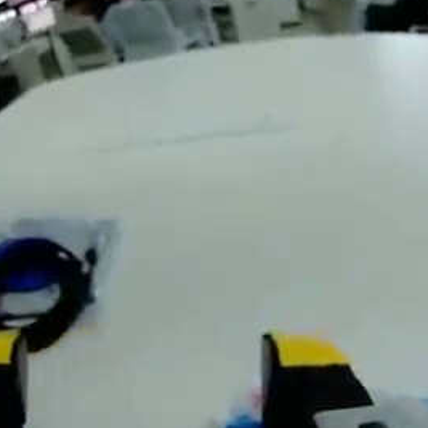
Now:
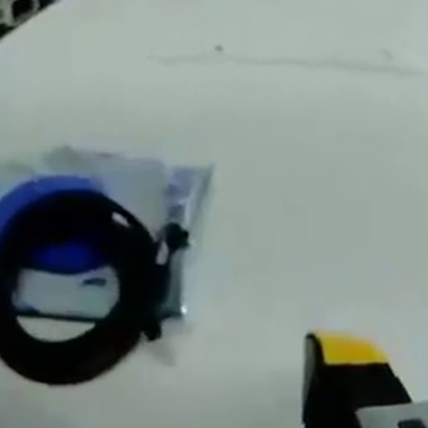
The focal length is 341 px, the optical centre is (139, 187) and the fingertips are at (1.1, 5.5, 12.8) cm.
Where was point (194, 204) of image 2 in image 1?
[106, 239]
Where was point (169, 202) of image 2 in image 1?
[92, 241]
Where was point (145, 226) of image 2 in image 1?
[76, 256]
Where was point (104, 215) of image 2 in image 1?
[53, 254]
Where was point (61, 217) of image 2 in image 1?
[23, 257]
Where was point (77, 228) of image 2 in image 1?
[34, 263]
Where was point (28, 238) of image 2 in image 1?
[2, 274]
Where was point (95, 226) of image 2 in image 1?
[46, 261]
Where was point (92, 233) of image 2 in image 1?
[44, 265]
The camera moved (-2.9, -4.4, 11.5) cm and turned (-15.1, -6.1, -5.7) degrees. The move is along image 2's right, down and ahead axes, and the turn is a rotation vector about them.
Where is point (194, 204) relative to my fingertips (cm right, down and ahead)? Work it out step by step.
Same point in image 1: (106, 239)
Lens distortion: small
With the camera's turn undone = (106, 239) rotated by (15.1, 6.1, 5.7) degrees = (142, 147)
Parallax in y = 147 - 204 = -57 px
Pixels from centre = 147 - 187 = -40 px
Depth = (focal length * move down - pixels from centre * move ahead) / parallax = (341 * (-4.4) - (-40) * 11.5) / (-57) = (-1500.4 - (-460)) / (-57) = -1040.4 / (-57) = 18.3 cm
Right of the camera = (x - centre x) * depth / focal length = (194 - 139) * 18.3 / 341 = 3.0 cm
Down from the camera = (y - centre y) * depth / focal length = (204 - 187) * 18.3 / 341 = 0.9 cm
Offset = (right, down, depth) - fingertips = (3.0, 0.9, 18.3) - (1.1, 5.5, 12.8) = (1.9, -4.6, 5.5) cm
Is that point where the fingertips would close? no
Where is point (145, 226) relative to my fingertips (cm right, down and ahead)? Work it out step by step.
Same point in image 1: (76, 256)
Lens distortion: small
With the camera's turn undone = (76, 256) rotated by (15.1, 6.1, 5.7) degrees = (112, 160)
Parallax in y = 160 - 226 = -66 px
Pixels from centre = 160 - 187 = -27 px
Depth = (focal length * move down - pixels from centre * move ahead) / parallax = (341 * (-4.4) - (-27) * 11.5) / (-66) = (-1500.4 - (-310.5)) / (-66) = -1189.9 / (-66) = 18.0 cm
Right of the camera = (x - centre x) * depth / focal length = (145 - 139) * 18.0 / 341 = 0.3 cm
Down from the camera = (y - centre y) * depth / focal length = (226 - 187) * 18.0 / 341 = 2.1 cm
Offset = (right, down, depth) - fingertips = (0.3, 2.1, 18.0) - (1.1, 5.5, 12.8) = (-0.8, -3.4, 5.2) cm
Is that point where the fingertips would close? no
